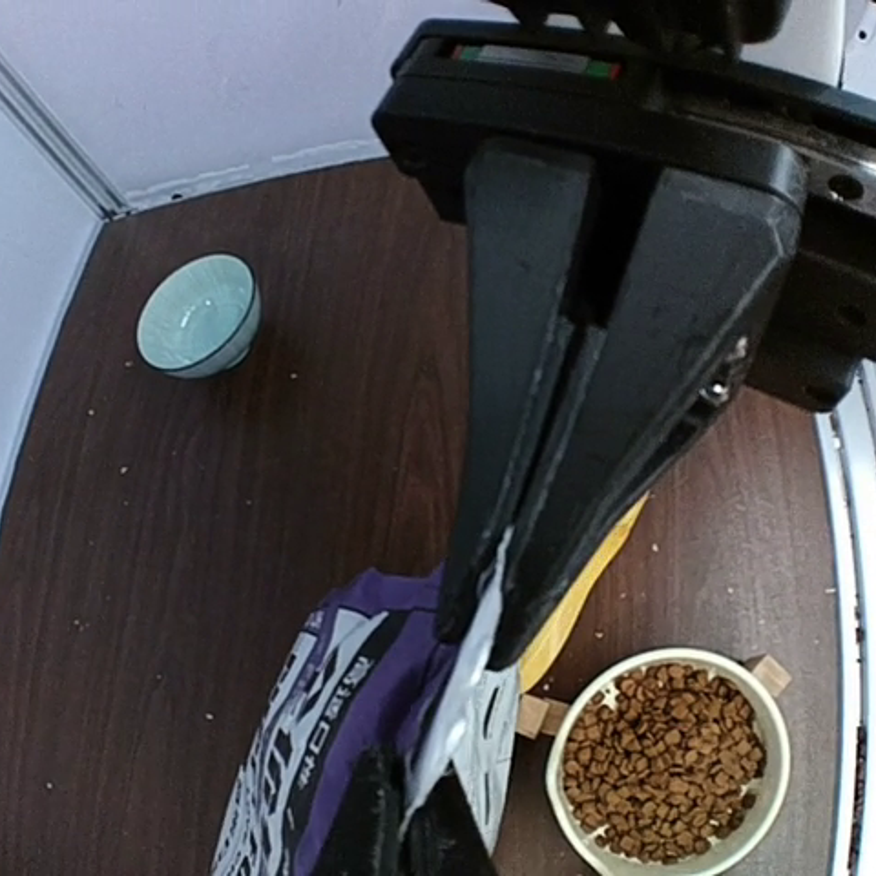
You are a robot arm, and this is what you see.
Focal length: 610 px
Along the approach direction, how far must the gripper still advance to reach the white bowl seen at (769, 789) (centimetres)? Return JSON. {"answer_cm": 9.3}
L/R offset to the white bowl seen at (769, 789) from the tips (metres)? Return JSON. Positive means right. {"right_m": 0.191}
